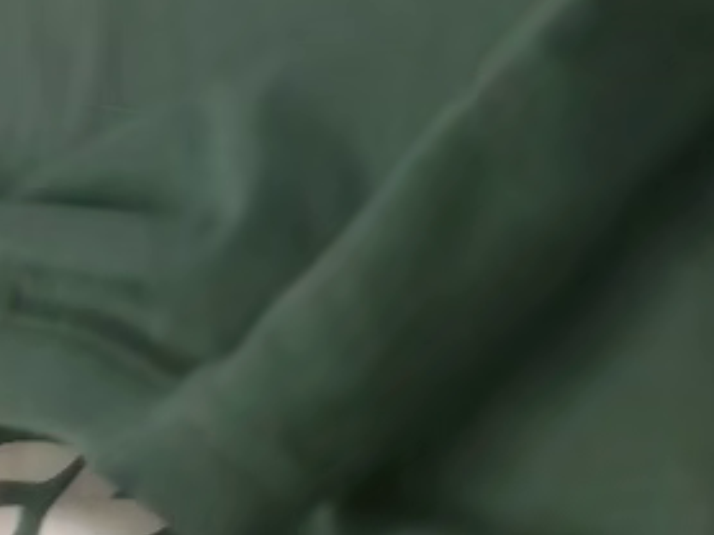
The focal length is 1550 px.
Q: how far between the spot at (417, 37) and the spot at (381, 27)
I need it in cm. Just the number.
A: 1.1
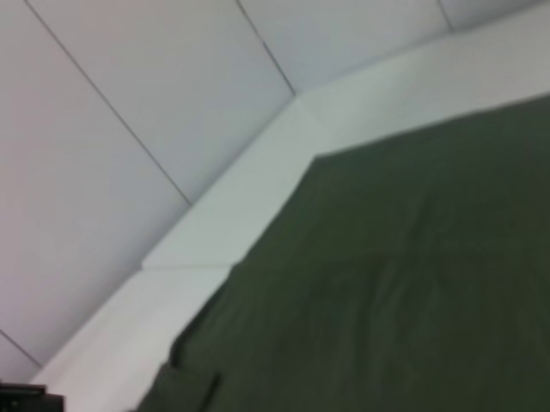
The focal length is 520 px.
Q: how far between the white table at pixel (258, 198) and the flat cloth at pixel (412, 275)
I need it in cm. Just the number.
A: 41.1
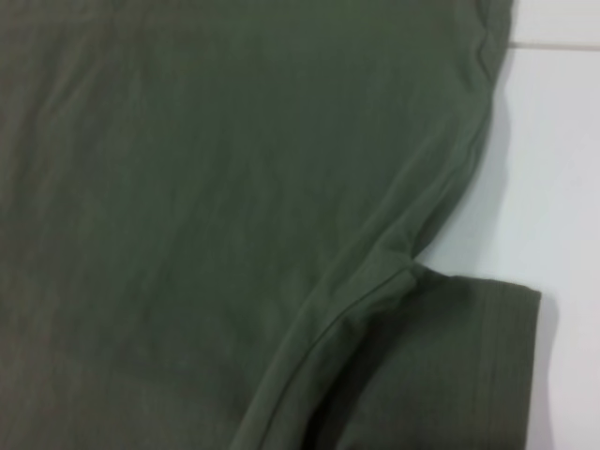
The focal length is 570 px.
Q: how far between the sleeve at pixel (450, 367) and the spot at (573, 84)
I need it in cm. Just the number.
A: 15.6
